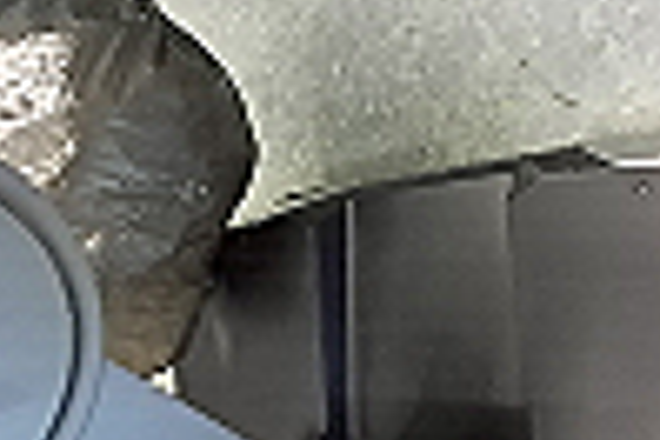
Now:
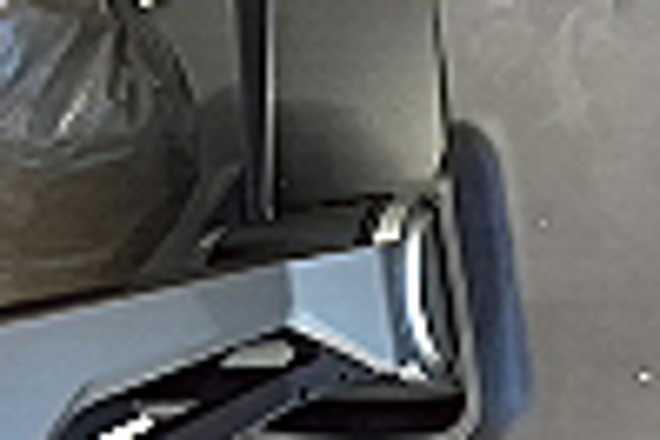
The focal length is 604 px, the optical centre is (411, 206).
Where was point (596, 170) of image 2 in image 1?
out of view
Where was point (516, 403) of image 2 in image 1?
out of view
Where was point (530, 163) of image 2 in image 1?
out of view
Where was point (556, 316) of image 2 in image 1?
out of view
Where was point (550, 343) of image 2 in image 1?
out of view
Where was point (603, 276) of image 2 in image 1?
out of view
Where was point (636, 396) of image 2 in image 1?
out of view
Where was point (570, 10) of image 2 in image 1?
out of view
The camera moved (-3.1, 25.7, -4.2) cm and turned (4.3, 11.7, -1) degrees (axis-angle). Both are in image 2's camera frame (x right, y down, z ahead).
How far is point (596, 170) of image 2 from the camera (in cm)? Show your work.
Match in image 1: out of view, so can't triangulate
Depth ≈ 39.4 cm
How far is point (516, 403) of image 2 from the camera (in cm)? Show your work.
Match in image 1: out of view, so can't triangulate
Depth ≈ 39.4 cm
